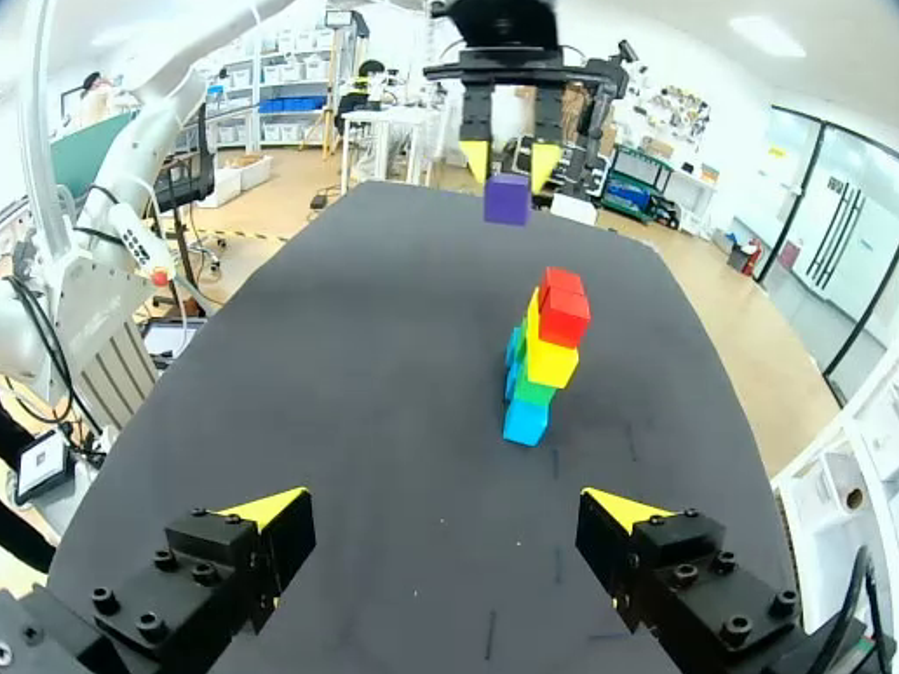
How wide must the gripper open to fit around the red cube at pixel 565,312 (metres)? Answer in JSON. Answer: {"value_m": 0.035}
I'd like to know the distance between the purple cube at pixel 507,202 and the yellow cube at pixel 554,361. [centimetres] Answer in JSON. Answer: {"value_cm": 11.8}
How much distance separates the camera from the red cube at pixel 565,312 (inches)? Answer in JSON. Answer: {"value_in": 9.8}
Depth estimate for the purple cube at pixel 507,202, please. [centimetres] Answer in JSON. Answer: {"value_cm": 23.4}
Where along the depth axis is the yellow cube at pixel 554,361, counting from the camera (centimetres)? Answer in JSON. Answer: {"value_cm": 26.3}
